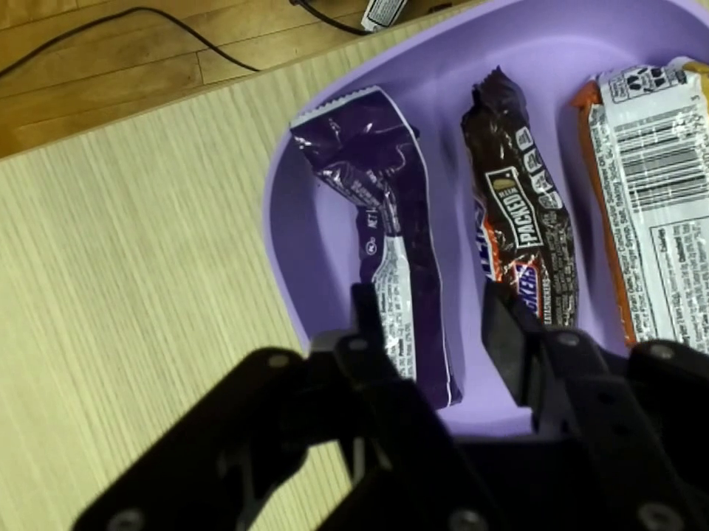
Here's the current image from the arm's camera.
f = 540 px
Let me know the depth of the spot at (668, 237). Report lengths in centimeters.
~19.5 cm.
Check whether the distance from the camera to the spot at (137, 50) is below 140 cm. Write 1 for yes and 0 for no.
1
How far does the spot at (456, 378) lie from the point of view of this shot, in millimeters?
~254 mm.
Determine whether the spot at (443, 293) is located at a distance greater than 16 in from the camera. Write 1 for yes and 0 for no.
0
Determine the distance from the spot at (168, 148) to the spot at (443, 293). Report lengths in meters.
~0.142 m.
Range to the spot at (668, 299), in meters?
~0.201 m.
